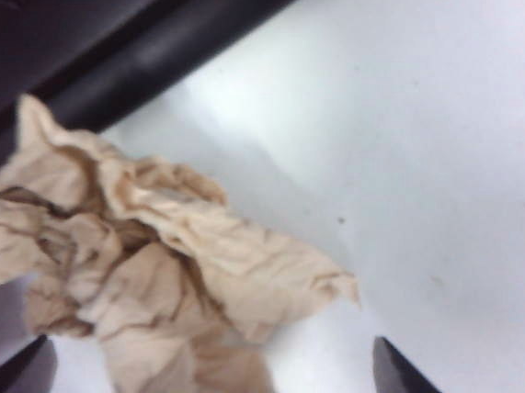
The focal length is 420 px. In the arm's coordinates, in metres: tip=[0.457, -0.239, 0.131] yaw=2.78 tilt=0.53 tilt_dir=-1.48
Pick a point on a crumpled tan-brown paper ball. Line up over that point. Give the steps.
Crumpled tan-brown paper ball: at (143, 274)
Spot straight below the gripper: (229, 317)
Gap right in the picture ~ -0.019 m
Gap up in the picture ~ 0.012 m
Picture right, in the arm's axes = (cos(yaw), sin(yaw)) = (cos(2.78), sin(2.78)) = (-0.935, 0.354)
Picture up, in the arm's axes = (-sin(yaw), cos(yaw)) = (-0.354, -0.935)
Move = gap right * picture right + gap up * picture up = -0.019 * (-0.935, 0.354) + 0.012 * (-0.354, -0.935) = (0.014, -0.018) m
Goal = tip + move = (0.457, -0.239) + (0.014, -0.018) = (0.471, -0.257) m
Distance to move = sqrt(0.014**2 + (-0.018)**2) = 0.023 m
Lined up already (within 0.02 m)? 0.023 >= 0.02, so no
